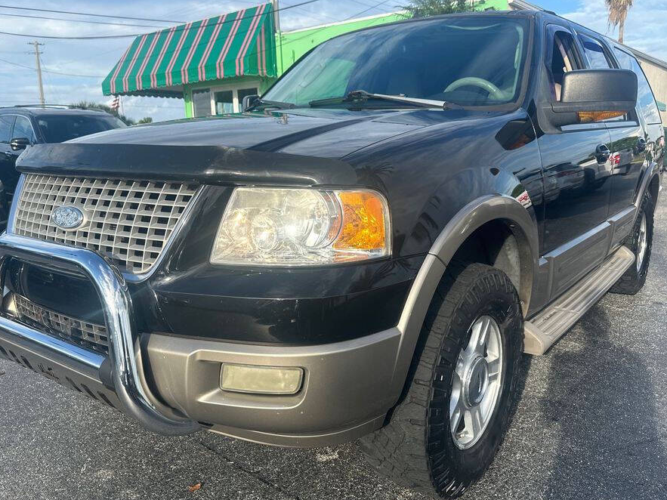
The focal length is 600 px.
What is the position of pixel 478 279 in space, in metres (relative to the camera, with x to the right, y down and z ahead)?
(0.52, 0.10, 2.15)

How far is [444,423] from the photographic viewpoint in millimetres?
2040

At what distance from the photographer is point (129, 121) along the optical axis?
1599cm

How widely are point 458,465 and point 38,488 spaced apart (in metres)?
1.62

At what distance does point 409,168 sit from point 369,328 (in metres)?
0.53

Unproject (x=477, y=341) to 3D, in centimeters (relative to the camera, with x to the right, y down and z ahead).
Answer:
(55, 35, 230)

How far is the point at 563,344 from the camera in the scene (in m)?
3.87

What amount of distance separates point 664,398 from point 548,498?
1225 millimetres

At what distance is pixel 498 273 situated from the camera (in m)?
2.30

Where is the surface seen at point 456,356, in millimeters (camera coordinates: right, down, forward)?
(418, 361, 2053)

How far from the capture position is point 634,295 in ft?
16.3

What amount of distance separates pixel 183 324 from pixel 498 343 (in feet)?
4.28

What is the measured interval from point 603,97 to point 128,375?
7.71ft

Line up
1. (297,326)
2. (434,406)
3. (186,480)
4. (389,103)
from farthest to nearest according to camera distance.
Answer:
(389,103)
(186,480)
(434,406)
(297,326)

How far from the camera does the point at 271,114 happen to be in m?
2.86

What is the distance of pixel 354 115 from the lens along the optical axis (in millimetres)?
2549

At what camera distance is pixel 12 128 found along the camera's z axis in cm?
977

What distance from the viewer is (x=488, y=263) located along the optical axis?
2.62 metres

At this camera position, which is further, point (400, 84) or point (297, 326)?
point (400, 84)

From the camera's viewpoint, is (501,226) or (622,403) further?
(622,403)

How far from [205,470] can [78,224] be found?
1119mm

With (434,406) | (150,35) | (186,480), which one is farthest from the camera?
(150,35)

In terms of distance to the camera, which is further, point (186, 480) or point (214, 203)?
point (186, 480)
